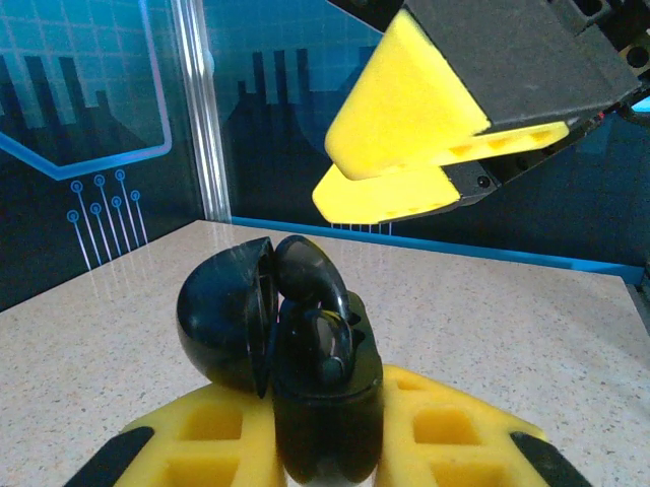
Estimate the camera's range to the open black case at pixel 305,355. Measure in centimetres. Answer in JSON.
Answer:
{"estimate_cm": 6.9}
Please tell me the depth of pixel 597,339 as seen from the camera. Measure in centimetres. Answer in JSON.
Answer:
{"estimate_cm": 38.7}
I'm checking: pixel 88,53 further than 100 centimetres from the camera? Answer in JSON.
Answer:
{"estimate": false}
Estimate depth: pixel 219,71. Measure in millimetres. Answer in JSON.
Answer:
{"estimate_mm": 714}
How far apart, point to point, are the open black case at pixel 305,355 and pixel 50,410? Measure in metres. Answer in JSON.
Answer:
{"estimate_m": 0.375}
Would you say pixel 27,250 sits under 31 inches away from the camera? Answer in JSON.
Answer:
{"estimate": true}
